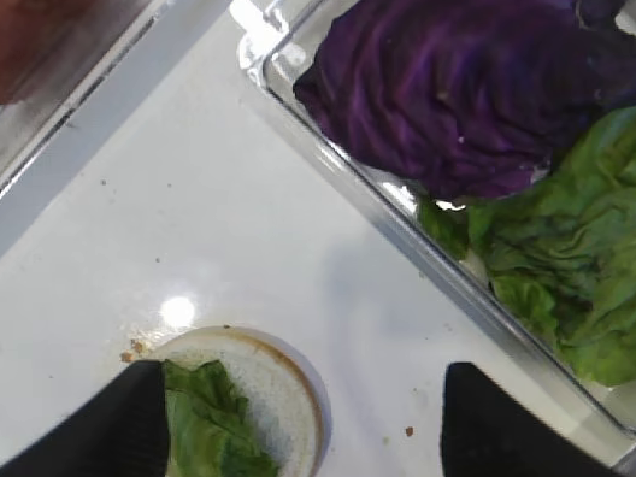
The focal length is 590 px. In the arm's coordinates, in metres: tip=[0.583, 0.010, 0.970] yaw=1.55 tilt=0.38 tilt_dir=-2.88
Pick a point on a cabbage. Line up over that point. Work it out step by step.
Cabbage: pixel (453, 82)
Going straight down, the gripper lands at: (336, 314)
Error right in the image ≈ 0.042 m
Error up in the image ≈ 0.088 m
Image right, in the arm's axes = (cos(yaw), sin(yaw)) = (cos(1.55), sin(1.55)) = (0.021, 1.000)
Image up, in the arm's axes = (-sin(yaw), cos(yaw)) = (-1.000, 0.021)
Move = error right × image right + error up × image up = 0.042 × (0.021, 1.000) + 0.088 × (-1.000, 0.021) = (-0.087, 0.044) m
Target = tip + move = (0.583, 0.010) + (-0.087, 0.044) = (0.496, 0.054) m
Length of the move = √((-0.087)² + 0.044²) = 0.097 m
Lined up before the move (within 0.02 m)? 0.097 ≥ 0.02, so no
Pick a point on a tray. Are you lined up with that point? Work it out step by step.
Tray: pixel (298, 4)
Going straight down, the gripper lands at: (336, 314)
Error right in the image ≈ -0.018 m
Error up in the image ≈ 0.134 m
Image right, in the arm's axes = (cos(yaw), sin(yaw)) = (cos(1.55), sin(1.55)) = (0.021, 1.000)
Image up, in the arm's axes = (-sin(yaw), cos(yaw)) = (-1.000, 0.021)
Move = error right × image right + error up × image up = -0.018 × (0.021, 1.000) + 0.134 × (-1.000, 0.021) = (-0.134, -0.015) m
Target = tip + move = (0.583, 0.010) + (-0.134, -0.015) = (0.449, -0.005) m
Length of the move = √((-0.134)² + (-0.015)²) = 0.135 m
Lined up (within 0.02 m)? 0.135 ≥ 0.02, so no
